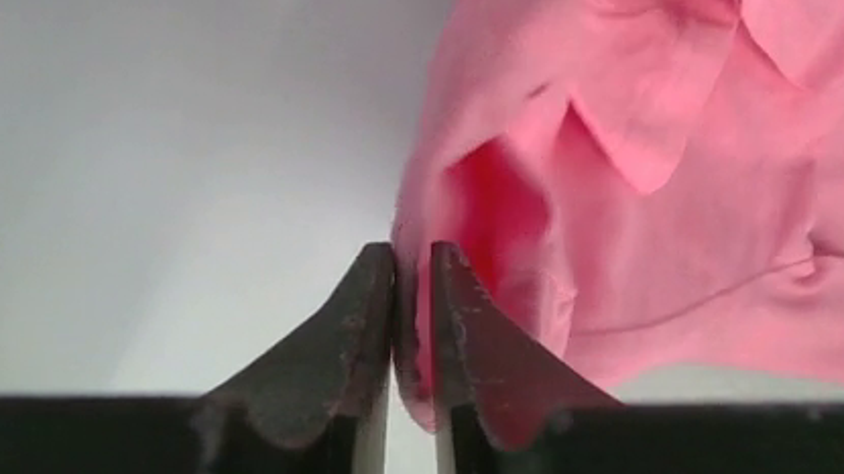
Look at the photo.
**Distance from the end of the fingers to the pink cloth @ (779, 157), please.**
20.6 cm

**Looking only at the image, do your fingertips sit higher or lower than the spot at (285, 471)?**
higher

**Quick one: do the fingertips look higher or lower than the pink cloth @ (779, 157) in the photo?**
lower

